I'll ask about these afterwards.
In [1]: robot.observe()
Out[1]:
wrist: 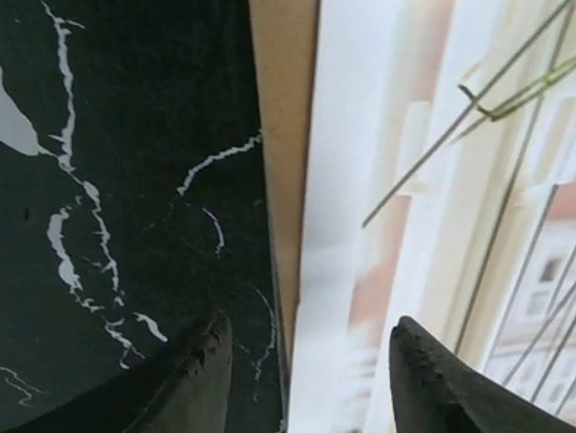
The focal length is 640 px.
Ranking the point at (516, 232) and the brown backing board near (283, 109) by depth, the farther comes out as the point at (516, 232).
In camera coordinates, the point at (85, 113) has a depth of 13.8 cm.
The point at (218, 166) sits 15.1 cm from the camera.
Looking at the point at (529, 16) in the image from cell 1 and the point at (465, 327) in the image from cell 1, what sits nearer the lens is the point at (529, 16) in the image from cell 1.
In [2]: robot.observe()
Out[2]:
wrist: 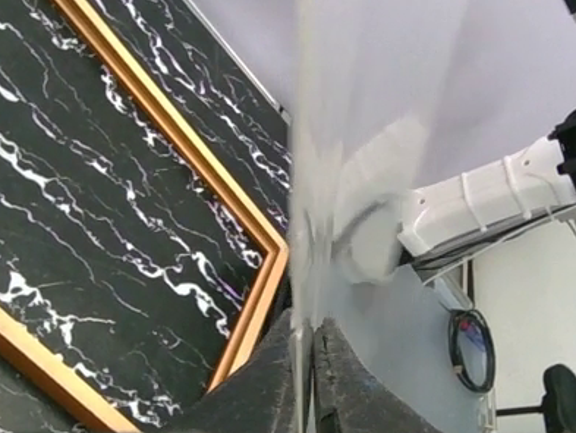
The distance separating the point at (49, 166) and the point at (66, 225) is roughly 5.4 cm.
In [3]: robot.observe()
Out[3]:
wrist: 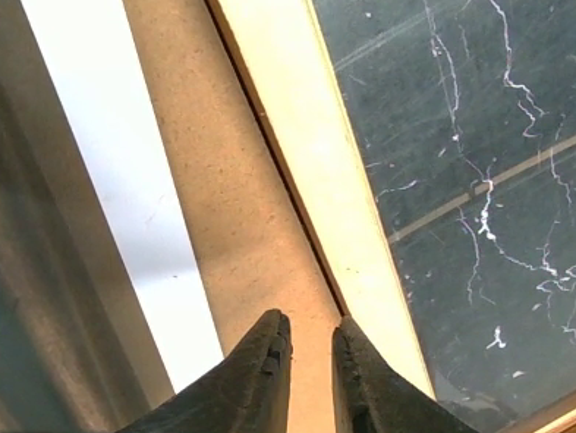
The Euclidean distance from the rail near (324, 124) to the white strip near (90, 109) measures 4.9 cm.
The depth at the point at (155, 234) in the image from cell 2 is 62.5 cm.
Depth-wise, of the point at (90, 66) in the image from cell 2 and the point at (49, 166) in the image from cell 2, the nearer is the point at (49, 166) in the image from cell 2.
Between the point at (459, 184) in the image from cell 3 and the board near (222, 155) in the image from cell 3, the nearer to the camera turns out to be the board near (222, 155) in the image from cell 3.
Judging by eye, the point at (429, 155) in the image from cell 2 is 101.3 cm from the camera.
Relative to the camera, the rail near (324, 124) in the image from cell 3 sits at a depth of 14.1 cm.
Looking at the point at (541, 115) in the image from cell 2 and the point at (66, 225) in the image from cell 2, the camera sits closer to the point at (66, 225) in the image from cell 2.
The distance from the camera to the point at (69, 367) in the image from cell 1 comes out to 18.7 cm.
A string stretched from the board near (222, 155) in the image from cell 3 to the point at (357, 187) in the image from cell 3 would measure 3.3 cm.
